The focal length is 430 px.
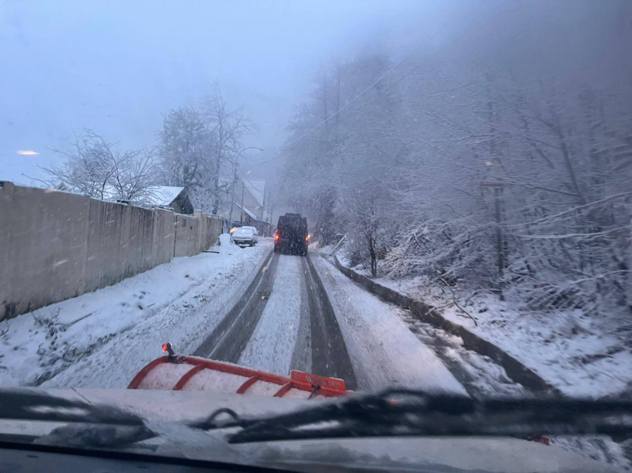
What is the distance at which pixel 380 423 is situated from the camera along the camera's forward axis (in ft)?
8.04

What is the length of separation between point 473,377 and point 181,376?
3.70m

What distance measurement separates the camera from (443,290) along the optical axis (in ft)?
34.6

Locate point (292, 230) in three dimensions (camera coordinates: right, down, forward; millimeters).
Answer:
(-1425, -345, 26047)

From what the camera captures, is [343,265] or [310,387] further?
[343,265]

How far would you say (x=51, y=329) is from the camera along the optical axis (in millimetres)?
6383

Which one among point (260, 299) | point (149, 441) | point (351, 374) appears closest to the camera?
point (149, 441)

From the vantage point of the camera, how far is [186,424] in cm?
238

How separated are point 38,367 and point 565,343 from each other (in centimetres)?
677

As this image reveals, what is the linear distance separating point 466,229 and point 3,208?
821 cm

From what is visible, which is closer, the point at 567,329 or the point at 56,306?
the point at 567,329

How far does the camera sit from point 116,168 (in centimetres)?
1698

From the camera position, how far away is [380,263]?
1677cm

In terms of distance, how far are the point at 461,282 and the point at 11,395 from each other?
907cm

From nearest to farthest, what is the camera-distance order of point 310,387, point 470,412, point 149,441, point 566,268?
1. point 149,441
2. point 470,412
3. point 310,387
4. point 566,268

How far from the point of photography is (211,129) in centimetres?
3934

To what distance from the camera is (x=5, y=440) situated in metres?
2.15

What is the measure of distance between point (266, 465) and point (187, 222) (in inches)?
690

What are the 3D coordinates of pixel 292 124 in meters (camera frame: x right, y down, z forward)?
(-2.24, -10.50, 40.06)

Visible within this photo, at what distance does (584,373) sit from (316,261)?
61.4ft

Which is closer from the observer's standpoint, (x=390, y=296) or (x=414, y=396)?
(x=414, y=396)

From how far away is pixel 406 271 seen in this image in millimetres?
13125

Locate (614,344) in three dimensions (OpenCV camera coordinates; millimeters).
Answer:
(3779, 1364, 5418)
